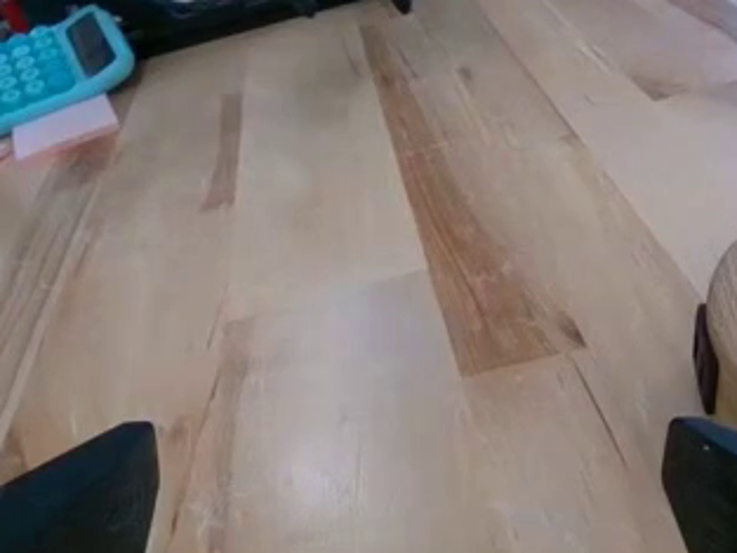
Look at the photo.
true distance pixel x=535, y=420 to pixel x=563, y=518: 4 centimetres
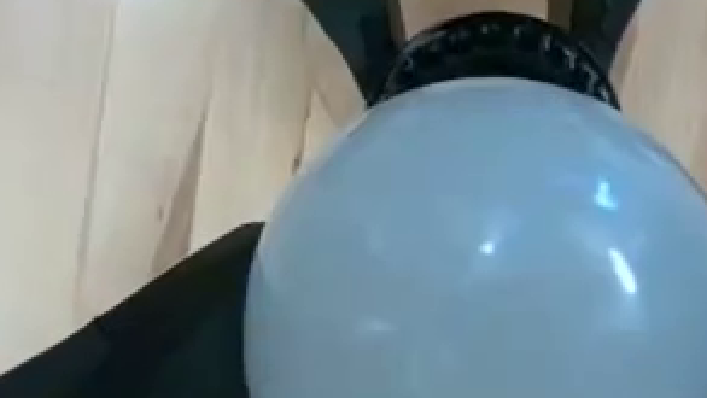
true distance pixel x=71, y=259 to pixel x=630, y=391: 34 centimetres
